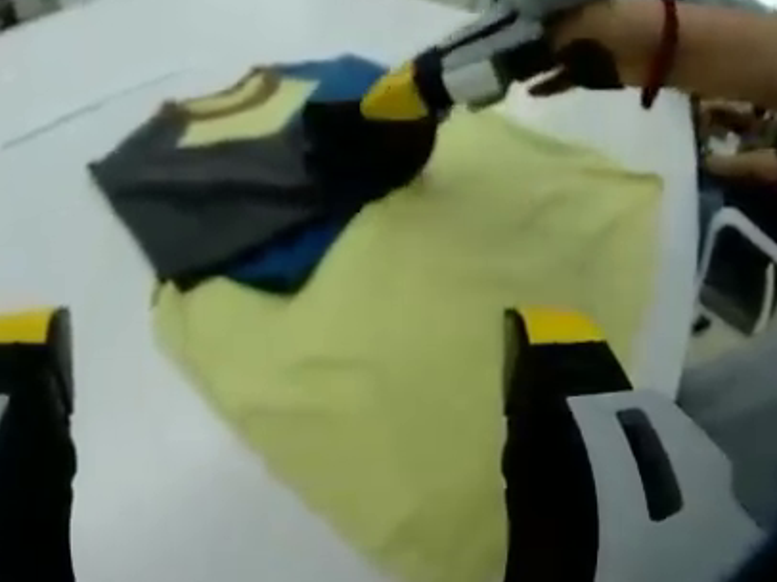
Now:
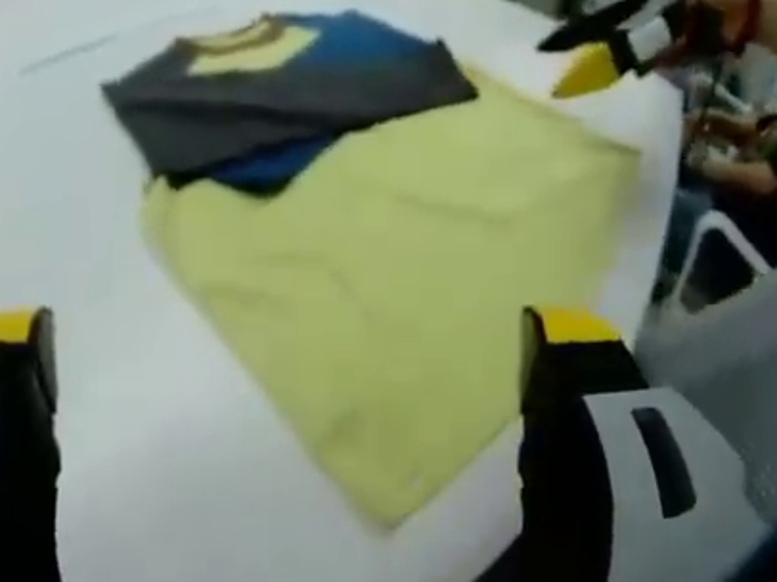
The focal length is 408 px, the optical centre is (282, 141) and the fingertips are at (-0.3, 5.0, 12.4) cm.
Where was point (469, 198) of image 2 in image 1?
[497, 263]
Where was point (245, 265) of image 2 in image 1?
[275, 377]
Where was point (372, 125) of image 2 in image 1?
[387, 192]
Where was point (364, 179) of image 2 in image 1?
[387, 257]
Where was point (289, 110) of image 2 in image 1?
[293, 183]
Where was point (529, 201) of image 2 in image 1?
[554, 254]
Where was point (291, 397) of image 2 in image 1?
[341, 513]
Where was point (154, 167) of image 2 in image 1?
[159, 269]
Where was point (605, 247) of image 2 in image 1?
[636, 293]
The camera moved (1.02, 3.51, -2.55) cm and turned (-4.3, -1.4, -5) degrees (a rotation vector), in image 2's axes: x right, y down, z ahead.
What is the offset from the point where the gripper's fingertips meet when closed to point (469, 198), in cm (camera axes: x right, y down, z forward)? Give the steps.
Same point in image 1: (497, 263)
Lens distortion: too large to triangulate
Estimated depth ≈ 25.4 cm
Right of the camera ≈ 12.7 cm
Down from the camera ≈ 3.9 cm
Offset = (right, down, depth) − fingertips = (12.7, 3.9, 25.4) − (-0.3, 5.0, 12.4) = (13.0, -1.1, 13.0) cm
Would closing now pinch that exact spot? no
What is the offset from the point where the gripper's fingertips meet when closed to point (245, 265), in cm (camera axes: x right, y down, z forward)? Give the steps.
Same point in image 1: (275, 377)
Lens distortion: too large to triangulate
Estimated depth ≈ 21.7 cm
Right of the camera ≈ -2.0 cm
Down from the camera ≈ 6.8 cm
Offset = (right, down, depth) − fingertips = (-2.0, 6.8, 21.7) − (-0.3, 5.0, 12.4) = (-1.7, 1.8, 9.3) cm
Would closing now pinch that exact spot? no
